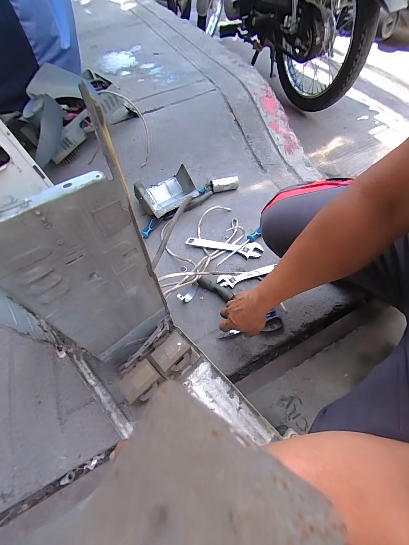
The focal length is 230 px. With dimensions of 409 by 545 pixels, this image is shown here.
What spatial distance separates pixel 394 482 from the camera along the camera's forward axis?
21.9cm

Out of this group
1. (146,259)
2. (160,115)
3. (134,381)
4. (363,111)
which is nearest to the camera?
(146,259)

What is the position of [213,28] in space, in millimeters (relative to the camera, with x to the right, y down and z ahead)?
(77, -2082, 1966)

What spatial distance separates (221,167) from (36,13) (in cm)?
81.9

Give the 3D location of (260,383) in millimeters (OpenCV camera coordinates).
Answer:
(141, 280, 579)

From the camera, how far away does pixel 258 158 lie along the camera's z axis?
0.963 meters

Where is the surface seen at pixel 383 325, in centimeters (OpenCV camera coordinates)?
(48.4, 14.3, 62.6)

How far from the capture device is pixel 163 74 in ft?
3.837

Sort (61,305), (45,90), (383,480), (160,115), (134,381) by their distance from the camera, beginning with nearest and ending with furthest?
(383,480) < (61,305) < (134,381) < (45,90) < (160,115)

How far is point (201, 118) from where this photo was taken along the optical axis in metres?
0.975

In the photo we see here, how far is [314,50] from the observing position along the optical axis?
3.489ft

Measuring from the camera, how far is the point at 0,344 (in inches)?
24.12

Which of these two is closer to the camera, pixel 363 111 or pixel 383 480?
pixel 383 480

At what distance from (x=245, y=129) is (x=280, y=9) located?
66.5cm

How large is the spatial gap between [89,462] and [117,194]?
581 millimetres

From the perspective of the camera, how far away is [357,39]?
0.883 meters

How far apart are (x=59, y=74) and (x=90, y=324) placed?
3.311ft

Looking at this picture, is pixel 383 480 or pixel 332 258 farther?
pixel 332 258

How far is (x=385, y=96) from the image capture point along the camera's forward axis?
1.324 metres

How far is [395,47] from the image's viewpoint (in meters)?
1.486

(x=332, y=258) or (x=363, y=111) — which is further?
(x=363, y=111)

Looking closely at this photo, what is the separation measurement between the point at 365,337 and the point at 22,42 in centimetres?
147.2

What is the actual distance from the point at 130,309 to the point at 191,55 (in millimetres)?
1505
